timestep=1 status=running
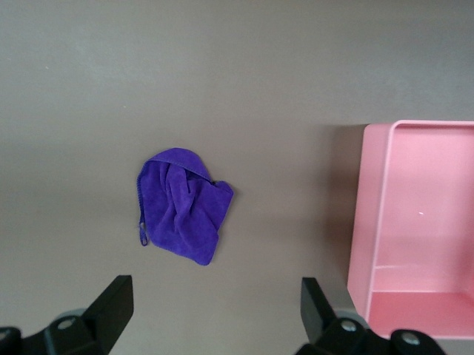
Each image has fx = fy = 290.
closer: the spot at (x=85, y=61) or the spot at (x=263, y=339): the spot at (x=85, y=61)
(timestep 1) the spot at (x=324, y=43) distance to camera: 42 centimetres
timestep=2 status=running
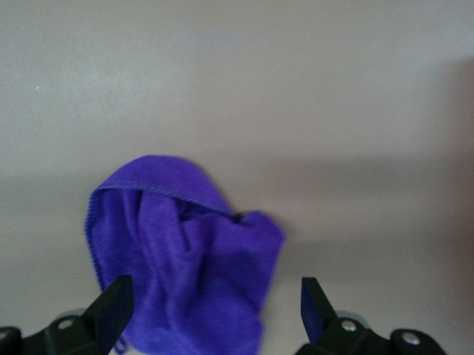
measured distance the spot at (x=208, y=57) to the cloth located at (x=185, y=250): 14 centimetres
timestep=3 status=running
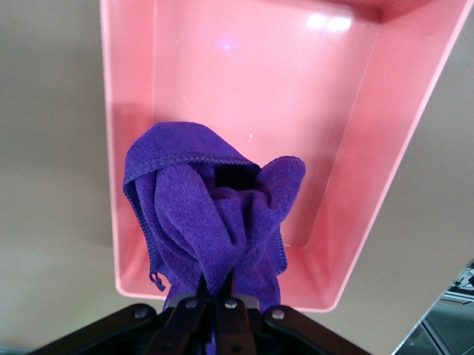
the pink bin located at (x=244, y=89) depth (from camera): 30 centimetres
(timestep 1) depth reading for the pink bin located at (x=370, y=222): 41 centimetres
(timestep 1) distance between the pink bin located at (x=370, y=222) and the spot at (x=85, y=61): 49 centimetres
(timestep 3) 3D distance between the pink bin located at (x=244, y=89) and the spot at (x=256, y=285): 21 centimetres
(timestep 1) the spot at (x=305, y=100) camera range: 44 centimetres
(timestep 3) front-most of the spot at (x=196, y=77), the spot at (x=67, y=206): the spot at (x=196, y=77)
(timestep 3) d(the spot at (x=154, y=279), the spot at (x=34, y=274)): 29 centimetres
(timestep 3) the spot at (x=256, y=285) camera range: 17 centimetres
